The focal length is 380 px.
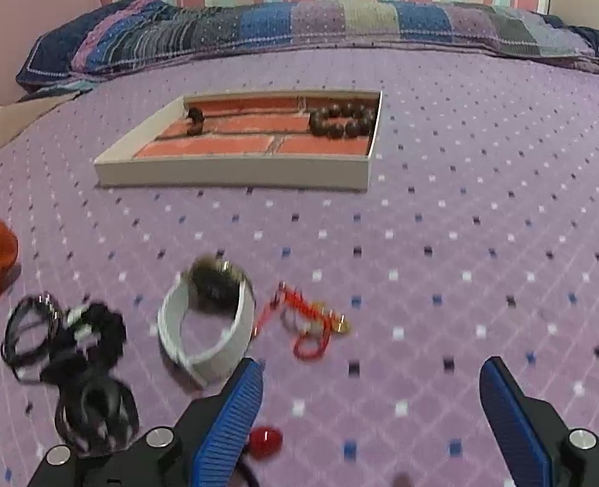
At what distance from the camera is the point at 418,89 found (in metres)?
0.629

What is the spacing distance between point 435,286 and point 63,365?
235mm

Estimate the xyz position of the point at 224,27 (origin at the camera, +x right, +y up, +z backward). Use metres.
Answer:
(-0.269, 0.693, -1.064)

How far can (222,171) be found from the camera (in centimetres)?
37.8

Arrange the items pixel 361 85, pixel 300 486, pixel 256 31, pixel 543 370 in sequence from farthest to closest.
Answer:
pixel 256 31
pixel 361 85
pixel 543 370
pixel 300 486

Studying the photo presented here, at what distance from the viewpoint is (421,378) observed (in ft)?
0.622

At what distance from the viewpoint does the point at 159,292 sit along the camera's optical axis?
0.879 ft

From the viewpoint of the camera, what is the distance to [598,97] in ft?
2.240

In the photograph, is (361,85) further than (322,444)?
Yes

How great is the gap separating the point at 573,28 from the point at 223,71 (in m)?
1.344

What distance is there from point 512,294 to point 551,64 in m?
1.206

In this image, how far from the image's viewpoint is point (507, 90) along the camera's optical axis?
0.650 metres

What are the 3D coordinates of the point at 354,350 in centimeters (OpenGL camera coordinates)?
(3.1, -6.2, -21.1)

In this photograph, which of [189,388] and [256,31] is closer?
[189,388]

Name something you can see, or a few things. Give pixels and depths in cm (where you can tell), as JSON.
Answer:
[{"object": "red bead", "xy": [266, 440], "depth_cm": 16.0}, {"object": "white cuff", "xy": [209, 325], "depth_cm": 24.0}, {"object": "red string bracelet", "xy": [306, 320]}, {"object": "white tray", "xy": [233, 173], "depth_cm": 37.7}]

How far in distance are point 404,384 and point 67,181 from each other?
0.513 meters

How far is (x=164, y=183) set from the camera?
0.405 meters

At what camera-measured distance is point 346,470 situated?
0.508 feet
